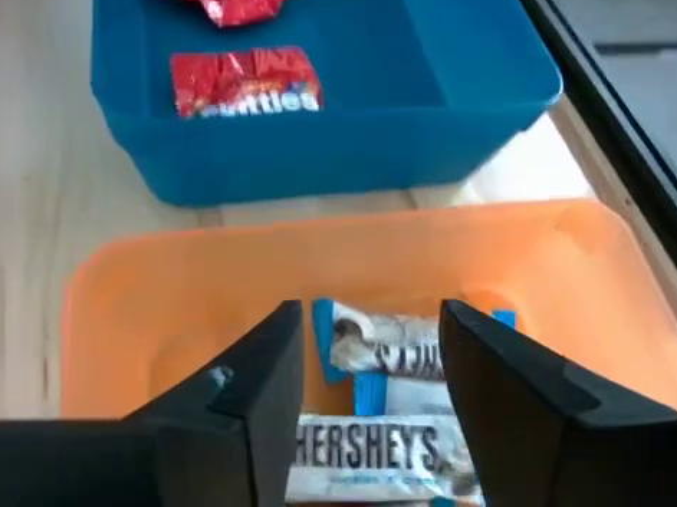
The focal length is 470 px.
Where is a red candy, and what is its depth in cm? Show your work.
Pixel: (258, 82)
Edge pixels: (174, 87), (316, 78)
Apparent span = √((316 − 174)² + (87 − 78)²) = 142 px
Actual span ≈ 7.1 cm
Depth = focal length × actual span / apparent span = 470 × 7.1 / 142 = 23.5 cm
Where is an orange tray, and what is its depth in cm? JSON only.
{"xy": [174, 290], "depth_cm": 15.8}
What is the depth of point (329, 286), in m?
0.18
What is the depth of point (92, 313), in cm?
12.8
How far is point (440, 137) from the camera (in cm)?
19.6
